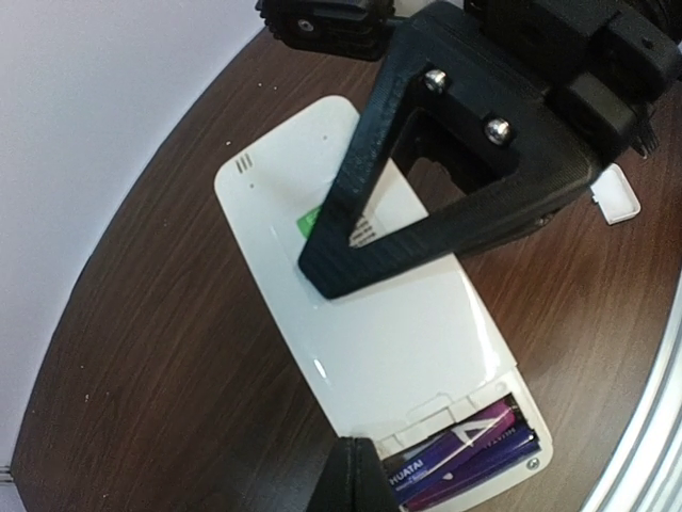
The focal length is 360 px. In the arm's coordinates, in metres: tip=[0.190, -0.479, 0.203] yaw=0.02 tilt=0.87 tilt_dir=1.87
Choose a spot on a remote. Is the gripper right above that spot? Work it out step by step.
Remote: pixel (373, 320)
Where the gripper would land: (426, 425)
Error right in the image ≈ 0.008 m, ignoring height (the point only appears left of the landing spot because of the viewpoint)
Error up in the image ≈ 0.037 m
Image right, in the arm's axes = (cos(yaw), sin(yaw)) = (cos(0.02), sin(0.02)) = (1.000, 0.020)
Image up, in the arm's axes = (-sin(yaw), cos(yaw)) = (-0.020, 1.000)
Move = error right × image right + error up × image up = 0.008 × (1.000, 0.020) + 0.037 × (-0.020, 1.000) = (0.007, 0.037) m
New position = tip + move = (0.190, -0.479) + (0.007, 0.037) = (0.197, -0.442) m
Length of the move = √(0.007² + 0.037²) = 0.038 m
Lined up (within 0.02 m)? 0.038 ≥ 0.02, so no
